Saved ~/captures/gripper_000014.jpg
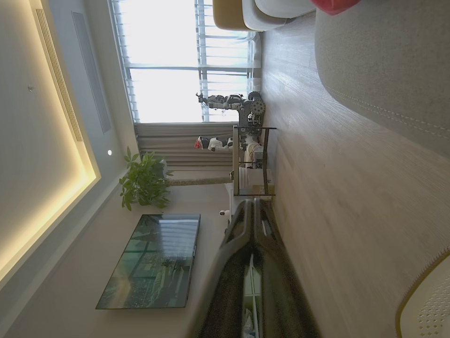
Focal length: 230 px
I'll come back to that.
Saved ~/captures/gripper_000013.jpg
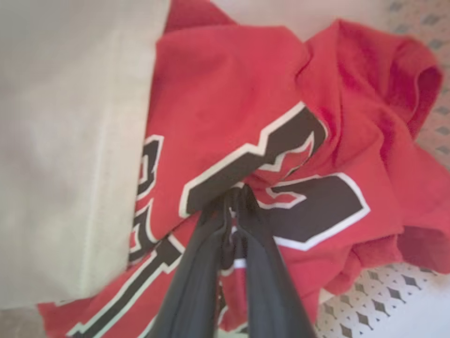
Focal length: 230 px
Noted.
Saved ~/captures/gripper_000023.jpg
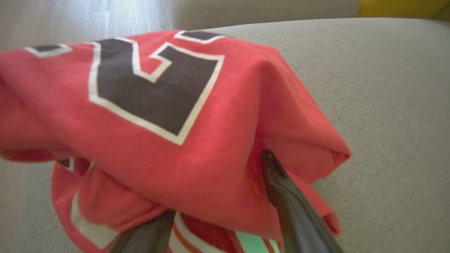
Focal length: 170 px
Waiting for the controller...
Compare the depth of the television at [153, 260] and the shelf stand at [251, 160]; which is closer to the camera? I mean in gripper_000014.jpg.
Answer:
The television is closer to the camera.
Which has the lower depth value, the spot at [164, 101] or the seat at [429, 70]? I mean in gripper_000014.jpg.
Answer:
I'd say the seat at [429, 70].
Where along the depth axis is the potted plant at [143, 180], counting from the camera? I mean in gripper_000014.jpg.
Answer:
Roughly 338 centimetres.
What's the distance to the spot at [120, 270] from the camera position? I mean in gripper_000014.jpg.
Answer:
Approximately 236 centimetres.
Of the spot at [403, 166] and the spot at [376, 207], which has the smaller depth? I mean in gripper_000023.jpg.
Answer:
The spot at [376, 207] is closer to the camera.
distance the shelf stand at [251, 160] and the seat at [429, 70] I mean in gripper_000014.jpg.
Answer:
Just about 287 centimetres.
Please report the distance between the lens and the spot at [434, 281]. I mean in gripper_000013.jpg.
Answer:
Approximately 13 centimetres.
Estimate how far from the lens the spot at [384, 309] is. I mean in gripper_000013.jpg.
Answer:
Somewhere near 13 centimetres.
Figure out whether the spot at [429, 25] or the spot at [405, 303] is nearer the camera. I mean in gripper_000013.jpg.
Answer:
That's the spot at [429, 25].
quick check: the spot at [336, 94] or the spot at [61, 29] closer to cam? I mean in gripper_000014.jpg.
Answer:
I'd say the spot at [336, 94].
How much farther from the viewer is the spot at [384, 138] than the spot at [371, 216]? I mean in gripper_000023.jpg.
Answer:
About 5 centimetres further away.
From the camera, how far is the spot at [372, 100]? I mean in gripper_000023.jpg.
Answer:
Maybe 25 centimetres.
